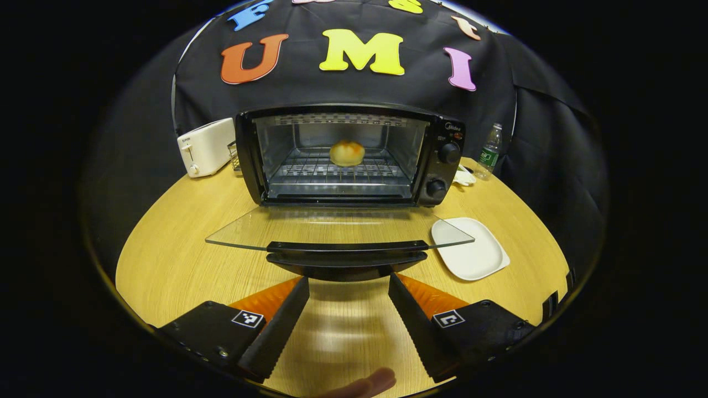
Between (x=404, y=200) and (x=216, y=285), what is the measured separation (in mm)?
315

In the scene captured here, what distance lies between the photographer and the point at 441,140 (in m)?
0.205

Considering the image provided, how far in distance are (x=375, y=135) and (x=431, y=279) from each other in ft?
1.201

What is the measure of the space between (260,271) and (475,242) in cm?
31.8

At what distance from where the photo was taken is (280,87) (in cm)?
46.8

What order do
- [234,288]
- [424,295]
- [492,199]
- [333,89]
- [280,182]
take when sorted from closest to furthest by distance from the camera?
1. [424,295]
2. [234,288]
3. [280,182]
4. [492,199]
5. [333,89]

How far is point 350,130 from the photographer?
389 mm

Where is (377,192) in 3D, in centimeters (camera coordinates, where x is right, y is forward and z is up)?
(4.1, 28.4, 1.9)

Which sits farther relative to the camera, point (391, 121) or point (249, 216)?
point (249, 216)

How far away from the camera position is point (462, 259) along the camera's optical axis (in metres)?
0.204

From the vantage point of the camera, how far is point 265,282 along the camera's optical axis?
0.175 metres

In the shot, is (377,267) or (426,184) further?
(426,184)

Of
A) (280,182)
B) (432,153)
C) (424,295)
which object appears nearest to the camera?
(424,295)

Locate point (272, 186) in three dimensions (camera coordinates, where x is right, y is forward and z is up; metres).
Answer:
(-0.131, 0.270, 0.031)

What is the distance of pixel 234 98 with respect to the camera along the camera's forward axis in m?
0.448

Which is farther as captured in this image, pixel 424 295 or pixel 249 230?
pixel 249 230

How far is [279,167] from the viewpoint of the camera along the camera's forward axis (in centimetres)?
30.5

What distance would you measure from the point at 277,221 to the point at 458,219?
305mm

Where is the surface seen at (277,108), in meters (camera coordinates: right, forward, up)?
(-0.090, 0.172, 0.130)

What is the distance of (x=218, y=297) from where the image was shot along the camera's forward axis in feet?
0.461

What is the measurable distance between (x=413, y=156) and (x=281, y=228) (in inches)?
9.31

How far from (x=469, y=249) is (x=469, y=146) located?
71.3cm

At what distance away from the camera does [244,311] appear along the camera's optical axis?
0.067 metres
